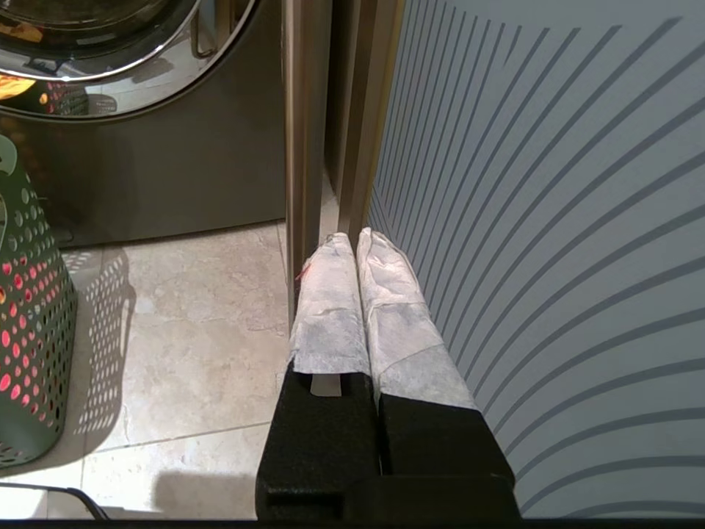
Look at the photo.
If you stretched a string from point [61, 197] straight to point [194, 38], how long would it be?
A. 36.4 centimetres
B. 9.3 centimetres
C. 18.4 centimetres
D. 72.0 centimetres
A
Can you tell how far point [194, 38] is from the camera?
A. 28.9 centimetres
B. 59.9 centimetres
B
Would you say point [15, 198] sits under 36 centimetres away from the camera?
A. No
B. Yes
A
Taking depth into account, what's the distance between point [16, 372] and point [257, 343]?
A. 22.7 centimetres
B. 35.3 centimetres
B
